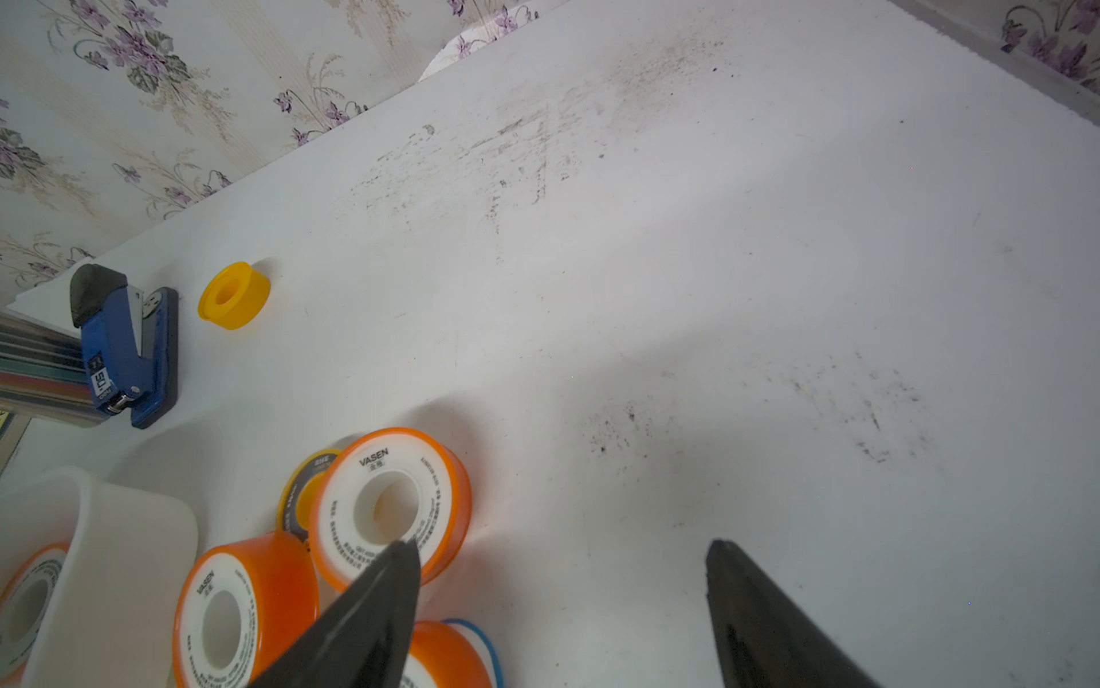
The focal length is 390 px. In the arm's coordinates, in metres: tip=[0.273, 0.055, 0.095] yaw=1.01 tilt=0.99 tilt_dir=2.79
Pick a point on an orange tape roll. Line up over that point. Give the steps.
Orange tape roll: at (246, 608)
Where the gripper would land: (617, 564)
Offset right in the image ≈ -0.166 m
Offset up in the image ≈ -0.018 m
Image right, in the arm's axes = (cos(yaw), sin(yaw)) = (cos(1.01), sin(1.01)) = (0.532, 0.847)
Image up, in the arm's axes = (-sin(yaw), cos(yaw)) = (-0.847, 0.532)
Move = offset right × image right + offset up × image up = -0.166 × (0.532, 0.847) + (-0.018) × (-0.847, 0.532) = (-0.073, -0.150) m
New position = tip + move = (0.273, 0.055) + (-0.073, -0.150) = (0.200, -0.095) m
Length of the move = √((-0.073)² + (-0.150)²) = 0.167 m
Lined up before moving (within 0.02 m)? 0.167 ≥ 0.02, so no
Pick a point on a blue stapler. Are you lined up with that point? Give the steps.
Blue stapler: at (128, 323)
Where the gripper would land: (617, 564)
Offset right in the image ≈ -0.406 m
Offset up in the image ≈ 0.167 m
Image right, in the arm's axes = (cos(yaw), sin(yaw)) = (cos(1.01), sin(1.01)) = (0.532, 0.847)
Image up, in the arm's axes = (-sin(yaw), cos(yaw)) = (-0.847, 0.532)
Move = offset right × image right + offset up × image up = -0.406 × (0.532, 0.847) + 0.167 × (-0.847, 0.532) = (-0.357, -0.255) m
New position = tip + move = (0.273, 0.055) + (-0.357, -0.255) = (-0.084, -0.200) m
Length of the move = √((-0.357)² + (-0.255)²) = 0.439 m
Lined up (within 0.02 m)? 0.439 ≥ 0.02, so no
